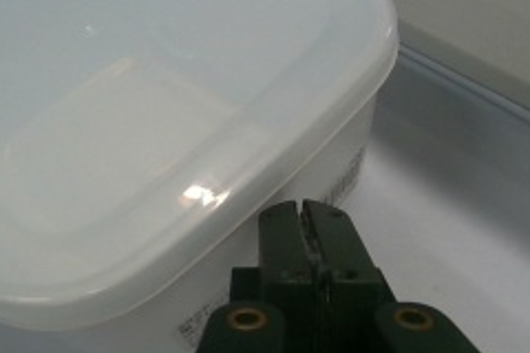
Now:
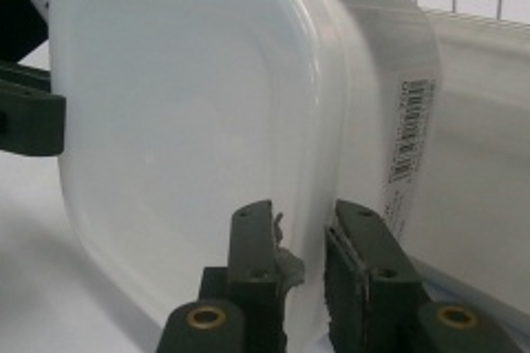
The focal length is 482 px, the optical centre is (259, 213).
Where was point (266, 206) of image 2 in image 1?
moved
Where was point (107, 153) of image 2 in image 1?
out of view
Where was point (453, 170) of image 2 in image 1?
out of view
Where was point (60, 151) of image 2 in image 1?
moved
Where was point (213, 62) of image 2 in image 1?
out of view
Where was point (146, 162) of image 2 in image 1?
out of view
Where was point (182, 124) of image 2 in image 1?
out of view
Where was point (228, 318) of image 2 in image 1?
on the gripper
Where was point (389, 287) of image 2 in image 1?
on the gripper
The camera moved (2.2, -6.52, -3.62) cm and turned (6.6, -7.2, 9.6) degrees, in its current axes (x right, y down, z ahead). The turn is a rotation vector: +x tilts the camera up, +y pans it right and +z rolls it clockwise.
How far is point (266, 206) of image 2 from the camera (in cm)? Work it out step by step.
Same point in image 1: it moved, so can't triangulate
Depth by eye ≈ 10.1 cm
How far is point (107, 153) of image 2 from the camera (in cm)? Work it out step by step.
Same point in image 1: out of view, so can't triangulate
Depth by eye ≈ 18.1 cm
